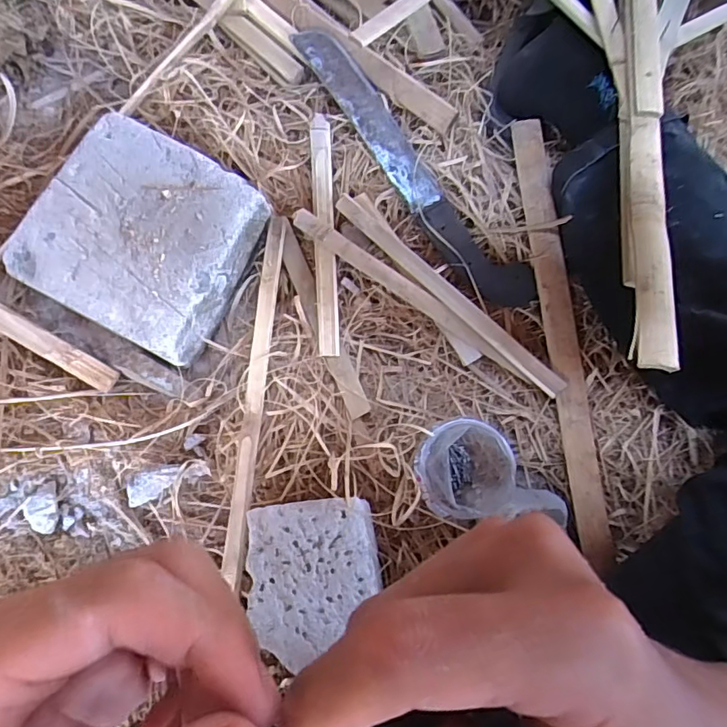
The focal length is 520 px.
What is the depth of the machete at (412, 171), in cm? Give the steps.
Endpoints: (293, 34), (525, 306)
Real span ≈ 38.2 cm
Span in pixels = √((525 − 293)² + (306 − 34)²) = 358 px
Distance = focal length × real span ÷ span in pixels = 520 × 38.2 ÷ 358 = 55.5 cm
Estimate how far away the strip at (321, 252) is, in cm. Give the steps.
Endpoints: (318, 114), (329, 357)
Real span ≈ 25.9 cm
Span in pixels = √((329 − 318)² + (357 − 114)²) = 243 px
Distance = focal length × real span ÷ span in pixels = 520 × 25.9 ÷ 243 = 55.4 cm
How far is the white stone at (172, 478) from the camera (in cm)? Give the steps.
Endpoints: (126, 496), (208, 466)
Real span ≈ 8.9 cm
Span in pixels = √((208 − 126)² + (496 − 466)²) = 87 px
Distance = focal length × real span ÷ span in pixels = 520 × 8.9 ÷ 87 = 53.2 cm
